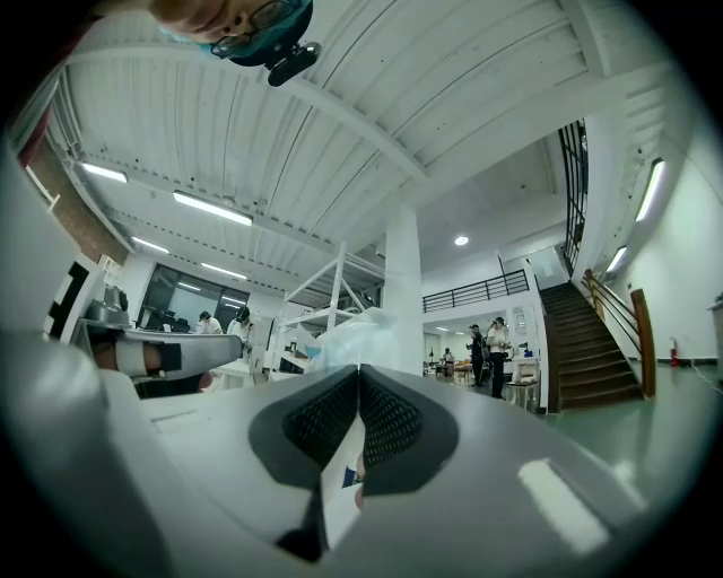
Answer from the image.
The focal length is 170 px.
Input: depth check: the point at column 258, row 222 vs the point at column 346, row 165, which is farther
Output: point at column 258, row 222
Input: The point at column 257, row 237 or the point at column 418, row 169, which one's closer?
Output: point at column 418, row 169
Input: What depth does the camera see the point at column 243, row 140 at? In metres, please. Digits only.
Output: 1.27
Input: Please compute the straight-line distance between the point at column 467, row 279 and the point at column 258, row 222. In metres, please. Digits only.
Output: 6.73
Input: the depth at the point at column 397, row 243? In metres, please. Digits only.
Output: 1.54
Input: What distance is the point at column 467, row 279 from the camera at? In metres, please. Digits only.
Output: 5.89
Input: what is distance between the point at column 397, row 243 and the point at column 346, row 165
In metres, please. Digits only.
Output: 1.01
